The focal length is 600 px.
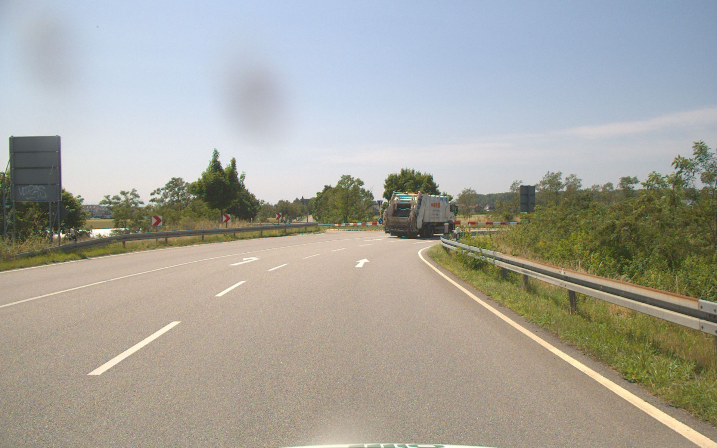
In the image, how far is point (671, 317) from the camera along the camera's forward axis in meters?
6.59

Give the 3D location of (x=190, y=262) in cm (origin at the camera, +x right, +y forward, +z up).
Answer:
(-608, 2111, -140)

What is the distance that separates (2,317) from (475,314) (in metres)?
7.40

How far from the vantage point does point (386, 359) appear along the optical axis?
22.1ft

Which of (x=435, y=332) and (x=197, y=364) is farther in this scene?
(x=435, y=332)

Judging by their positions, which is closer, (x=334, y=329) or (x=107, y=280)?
(x=334, y=329)

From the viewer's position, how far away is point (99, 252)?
77.2 ft

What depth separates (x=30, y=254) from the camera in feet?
65.7

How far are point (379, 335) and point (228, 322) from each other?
7.94 ft

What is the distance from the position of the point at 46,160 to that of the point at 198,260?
730 cm

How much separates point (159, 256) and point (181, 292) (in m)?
12.4

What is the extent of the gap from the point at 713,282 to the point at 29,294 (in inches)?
523

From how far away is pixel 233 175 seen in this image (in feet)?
181

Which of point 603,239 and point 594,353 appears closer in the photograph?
point 594,353

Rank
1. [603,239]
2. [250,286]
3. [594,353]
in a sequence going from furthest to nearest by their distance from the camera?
[603,239] → [250,286] → [594,353]

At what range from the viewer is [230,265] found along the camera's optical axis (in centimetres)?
1983

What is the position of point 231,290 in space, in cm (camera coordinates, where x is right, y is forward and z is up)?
(-284, 1291, -142)

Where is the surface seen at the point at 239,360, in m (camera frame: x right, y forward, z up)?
(-1.36, 6.56, -1.45)

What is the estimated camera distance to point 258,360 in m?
6.66

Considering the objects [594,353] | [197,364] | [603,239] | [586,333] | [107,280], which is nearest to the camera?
[197,364]

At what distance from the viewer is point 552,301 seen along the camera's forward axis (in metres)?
10.7

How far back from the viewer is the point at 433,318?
9.56m

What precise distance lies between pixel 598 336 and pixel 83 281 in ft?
40.0
